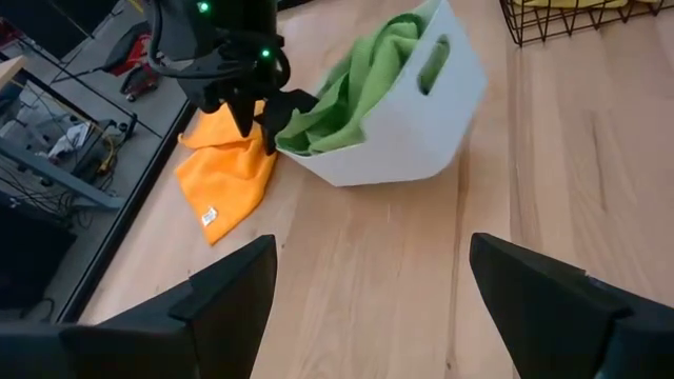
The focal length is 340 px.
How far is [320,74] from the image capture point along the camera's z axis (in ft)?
1.79

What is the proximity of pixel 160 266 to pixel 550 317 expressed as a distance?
1.582 feet

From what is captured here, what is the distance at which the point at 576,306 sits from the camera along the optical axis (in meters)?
0.06

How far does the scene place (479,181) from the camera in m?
0.35

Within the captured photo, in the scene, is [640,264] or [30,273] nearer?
[640,264]

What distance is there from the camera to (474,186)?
1.134ft

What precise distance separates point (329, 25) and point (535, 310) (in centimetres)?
63.5

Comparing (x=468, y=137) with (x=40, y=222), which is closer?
(x=468, y=137)

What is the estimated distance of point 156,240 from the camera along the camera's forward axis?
483 millimetres

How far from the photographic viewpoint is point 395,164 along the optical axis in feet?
0.99

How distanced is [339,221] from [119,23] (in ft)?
13.04

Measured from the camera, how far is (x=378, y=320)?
0.31 metres

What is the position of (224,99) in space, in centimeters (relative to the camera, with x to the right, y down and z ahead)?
(-12.4, -10.1, 36.9)

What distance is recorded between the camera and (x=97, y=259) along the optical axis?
0.50 m

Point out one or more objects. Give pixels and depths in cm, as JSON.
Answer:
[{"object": "white bin", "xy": [422, 116], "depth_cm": 26.4}]

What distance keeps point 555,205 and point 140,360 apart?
342 mm

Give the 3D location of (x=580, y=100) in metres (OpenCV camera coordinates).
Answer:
(0.251, -0.096, 0.351)

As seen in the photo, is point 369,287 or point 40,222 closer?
point 369,287
